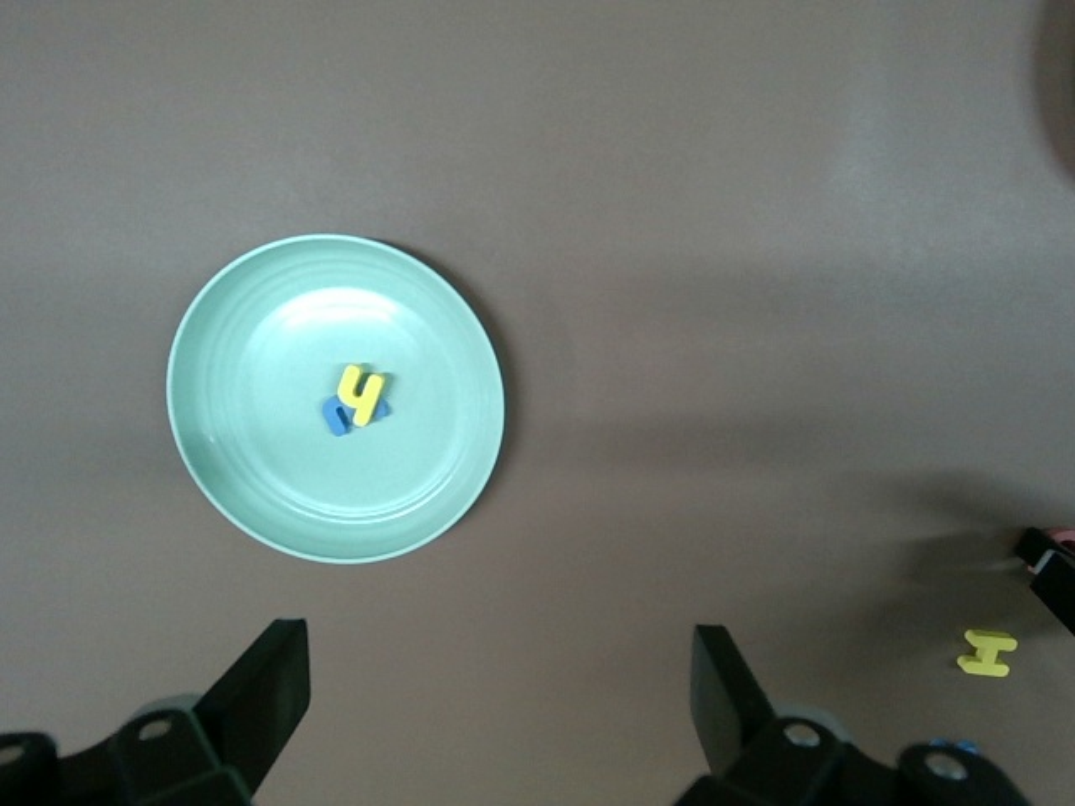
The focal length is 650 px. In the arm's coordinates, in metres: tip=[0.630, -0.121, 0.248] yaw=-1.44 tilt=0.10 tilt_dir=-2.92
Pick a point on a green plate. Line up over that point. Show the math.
Green plate: at (254, 455)
Where the gripper would land: (522, 432)
Offset right in the picture ~ -0.169 m
Offset up in the picture ~ -0.011 m
Picture right, in the arm's axes = (cos(yaw), sin(yaw)) = (cos(-1.44), sin(-1.44)) = (0.130, -0.991)
Picture up, in the arm's axes = (-sin(yaw), cos(yaw)) = (0.991, 0.130)
Move = offset right * picture right + offset up * picture up = -0.169 * (0.130, -0.991) + (-0.011) * (0.991, 0.130) = (-0.033, 0.166) m
Target = tip + move = (0.630, -0.121) + (-0.033, 0.166) = (0.597, 0.045) m
Distance to move = sqrt((-0.033)**2 + 0.166**2) = 0.169 m
Lined up to begin with (within 0.02 m)? 0.169 >= 0.02, so no
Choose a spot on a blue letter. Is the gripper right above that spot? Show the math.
Blue letter: at (333, 418)
Where the gripper would land: (522, 432)
Offset right in the picture ~ -0.115 m
Offset up in the picture ~ 0.013 m
Picture right, in the arm's axes = (cos(yaw), sin(yaw)) = (cos(-1.44), sin(-1.44)) = (0.130, -0.991)
Picture up, in the arm's axes = (-sin(yaw), cos(yaw)) = (0.991, 0.130)
Move = offset right * picture right + offset up * picture up = -0.115 * (0.130, -0.991) + 0.013 * (0.991, 0.130) = (-0.002, 0.116) m
Target = tip + move = (0.630, -0.121) + (-0.002, 0.116) = (0.628, -0.005) m
Distance to move = sqrt((-0.002)**2 + 0.116**2) = 0.116 m
Lined up (within 0.02 m)? 0.116 >= 0.02, so no
